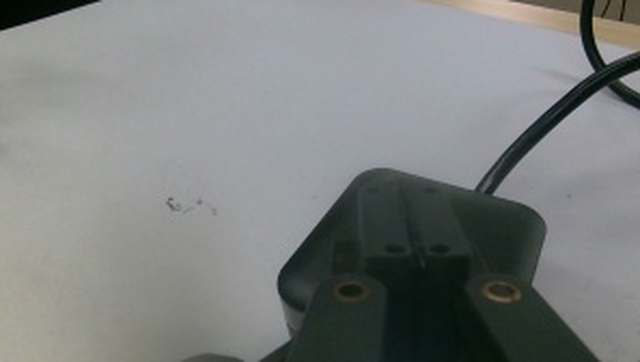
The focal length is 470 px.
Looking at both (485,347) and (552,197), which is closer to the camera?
(485,347)

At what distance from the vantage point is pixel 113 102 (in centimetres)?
33.2

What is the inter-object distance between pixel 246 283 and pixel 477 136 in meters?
0.15

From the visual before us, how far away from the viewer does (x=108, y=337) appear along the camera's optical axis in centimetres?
18.3

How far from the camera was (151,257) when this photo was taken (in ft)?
0.70

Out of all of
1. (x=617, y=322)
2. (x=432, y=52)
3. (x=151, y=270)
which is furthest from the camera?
(x=432, y=52)

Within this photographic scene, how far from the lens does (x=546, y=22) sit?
40.5 cm

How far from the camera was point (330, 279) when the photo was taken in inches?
2.92

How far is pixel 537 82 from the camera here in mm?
293

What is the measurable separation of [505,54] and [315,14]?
0.18m

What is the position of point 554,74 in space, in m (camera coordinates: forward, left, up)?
(0.299, -0.155, 0.071)

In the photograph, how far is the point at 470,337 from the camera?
0.217 ft

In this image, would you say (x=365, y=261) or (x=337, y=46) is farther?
(x=337, y=46)

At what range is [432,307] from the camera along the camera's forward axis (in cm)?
7.6

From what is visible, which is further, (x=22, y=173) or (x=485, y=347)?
(x=22, y=173)

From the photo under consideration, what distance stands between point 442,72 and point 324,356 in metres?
0.29

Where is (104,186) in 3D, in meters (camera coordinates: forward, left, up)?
(0.258, 0.114, -0.003)

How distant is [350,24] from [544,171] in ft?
0.76

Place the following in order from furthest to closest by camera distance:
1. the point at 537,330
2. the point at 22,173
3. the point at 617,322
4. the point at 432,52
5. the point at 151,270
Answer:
the point at 432,52 → the point at 22,173 → the point at 151,270 → the point at 617,322 → the point at 537,330

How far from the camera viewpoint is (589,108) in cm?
26.6

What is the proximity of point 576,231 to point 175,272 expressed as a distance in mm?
173

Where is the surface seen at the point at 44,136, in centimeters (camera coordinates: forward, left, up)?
(30.5, 17.1, 2.8)

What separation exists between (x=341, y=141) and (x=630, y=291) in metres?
0.16
